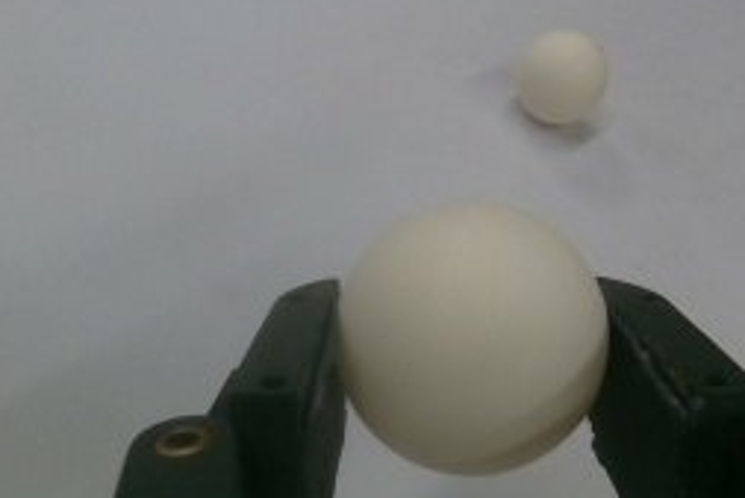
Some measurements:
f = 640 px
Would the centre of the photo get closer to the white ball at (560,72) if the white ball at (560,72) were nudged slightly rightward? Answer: no
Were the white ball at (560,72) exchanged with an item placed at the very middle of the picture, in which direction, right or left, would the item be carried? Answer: right
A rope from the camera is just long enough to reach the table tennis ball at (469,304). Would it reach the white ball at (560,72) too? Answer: no
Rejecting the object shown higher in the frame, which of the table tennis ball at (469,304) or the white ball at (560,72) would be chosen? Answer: the table tennis ball
